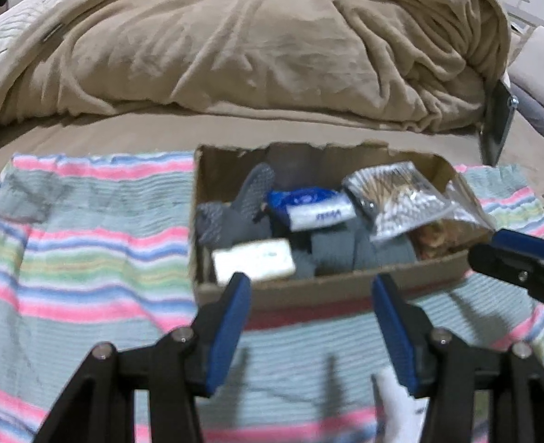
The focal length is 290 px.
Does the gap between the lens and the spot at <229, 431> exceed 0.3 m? nope
